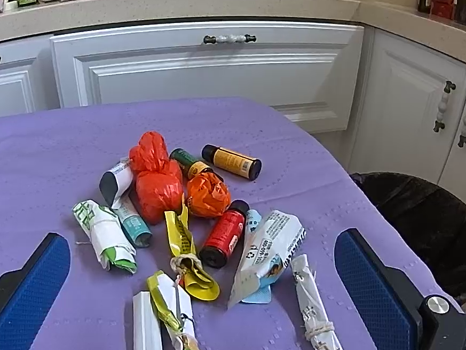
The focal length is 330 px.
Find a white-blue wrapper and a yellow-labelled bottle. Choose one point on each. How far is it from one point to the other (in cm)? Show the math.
White-blue wrapper: at (269, 250), depth ≈ 22.9 cm
Yellow-labelled bottle: at (231, 162), depth ≈ 36.0 cm
Offset in the image plane ≈ 6.1 cm
Depth offset = 36.0 - 22.9 = 13.1 cm
Total distance = √(offset in the image plane² + depth offset²) = √(6.1² + 13.1²) = 14.5 cm
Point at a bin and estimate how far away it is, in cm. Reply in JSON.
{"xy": [432, 230], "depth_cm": 44.6}
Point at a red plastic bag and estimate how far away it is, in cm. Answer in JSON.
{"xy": [157, 185], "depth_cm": 28.7}
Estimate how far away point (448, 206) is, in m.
0.421
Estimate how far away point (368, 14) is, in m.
0.742
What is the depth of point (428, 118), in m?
0.623
